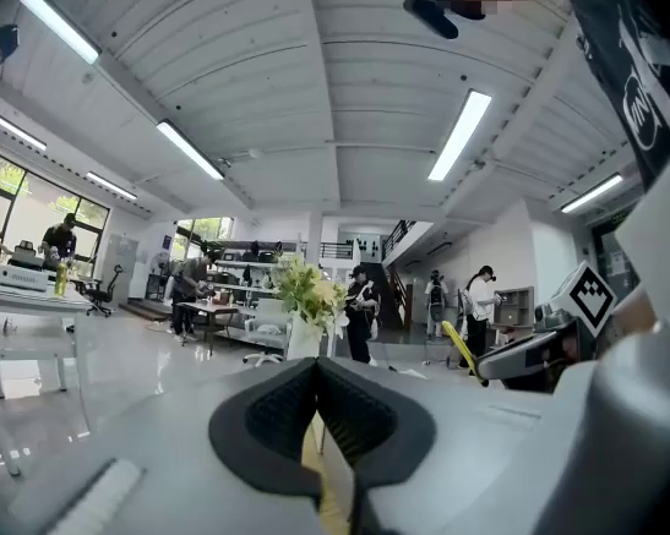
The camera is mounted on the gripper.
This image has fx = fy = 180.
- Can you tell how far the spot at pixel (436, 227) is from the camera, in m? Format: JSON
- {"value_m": 3.83}
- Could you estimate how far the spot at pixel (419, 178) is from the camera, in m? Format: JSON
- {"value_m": 2.75}
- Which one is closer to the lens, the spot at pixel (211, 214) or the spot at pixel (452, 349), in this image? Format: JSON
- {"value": "spot at pixel (452, 349)"}
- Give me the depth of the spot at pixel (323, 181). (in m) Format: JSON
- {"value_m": 3.06}
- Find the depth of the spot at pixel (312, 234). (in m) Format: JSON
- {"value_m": 3.50}
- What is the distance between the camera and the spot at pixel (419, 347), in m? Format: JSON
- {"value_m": 3.23}
